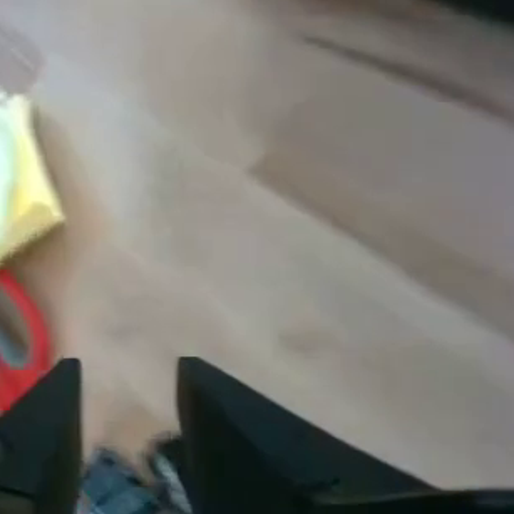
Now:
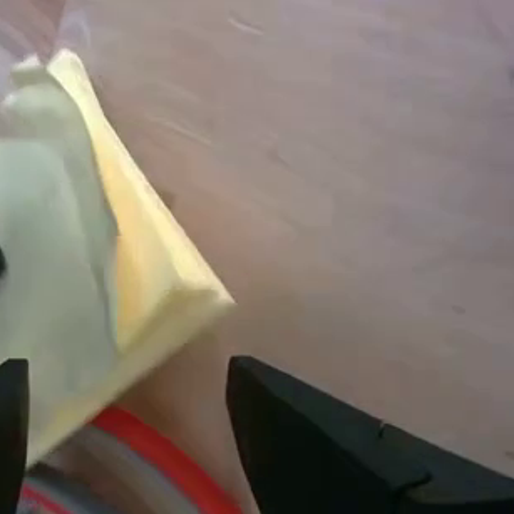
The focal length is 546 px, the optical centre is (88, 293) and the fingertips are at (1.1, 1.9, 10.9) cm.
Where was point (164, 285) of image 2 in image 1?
[31, 201]
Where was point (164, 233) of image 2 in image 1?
[34, 185]
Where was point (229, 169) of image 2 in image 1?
[81, 168]
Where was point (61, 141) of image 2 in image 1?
[4, 133]
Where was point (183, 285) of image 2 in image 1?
[39, 202]
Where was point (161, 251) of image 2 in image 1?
[34, 187]
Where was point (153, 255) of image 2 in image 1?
[30, 188]
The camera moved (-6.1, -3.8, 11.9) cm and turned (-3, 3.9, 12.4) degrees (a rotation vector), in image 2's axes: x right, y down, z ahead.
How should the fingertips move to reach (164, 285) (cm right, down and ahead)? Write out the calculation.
In image 1: (31, 201)
Lens distortion: small
Without the rotation = (31, 201) rotated by (3, -3.9, -12.4) degrees = (-29, 189)
Parallax in x = -29 − 164 = -193 px
Pixels from centre = -29 − 88 = -117 px
Depth = (focal length × move right − pixels from centre × move ahead) ÷ parallax = (546 × (-6.1) − (-117) × 11.9) ÷ (-193) = (-3330.6 − (-1392.3)) ÷ (-193) = -1938.3 ÷ (-193) = 10.0 cm
Right of the camera = (x − centre x) × depth ÷ focal length = (164 − 88) × 10.0 ÷ 546 = 1.4 cm
Down from the camera = (y − centre y) × depth ÷ focal length = (285 − 293) × 10.0 ÷ 546 = -0.1 cm
Offset = (right, down, depth) − fingertips = (1.4, -0.1, 10.0) − (1.1, 1.9, 10.9) = (0.3, -2.0, -0.9) cm
Is that point where the fingertips would close? no
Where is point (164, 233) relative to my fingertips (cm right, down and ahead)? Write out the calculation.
In image 1: (34, 185)
Lens distortion: small
Without the rotation = (34, 185) rotated by (3, -3.9, -12.4) degrees = (-30, 172)
Parallax in x = -30 − 164 = -194 px
Pixels from centre = -30 − 88 = -118 px
Depth = (focal length × move right − pixels from centre × move ahead) ÷ parallax = (546 × (-6.1) − (-118) × 11.9) ÷ (-194) = (-3330.6 − (-1404.2)) ÷ (-194) = -1926.4 ÷ (-194) = 9.9 cm
Right of the camera = (x − centre x) × depth ÷ focal length = (164 − 88) × 9.9 ÷ 546 = 1.4 cm
Down from the camera = (y − centre y) × depth ÷ focal length = (233 − 293) × 9.9 ÷ 546 = -1.1 cm
Offset = (right, down, depth) − fingertips = (1.4, -1.1, 9.9) − (1.1, 1.9, 10.9) = (0.3, -3.0, -1.0) cm
Is that point where the fingertips would close? no
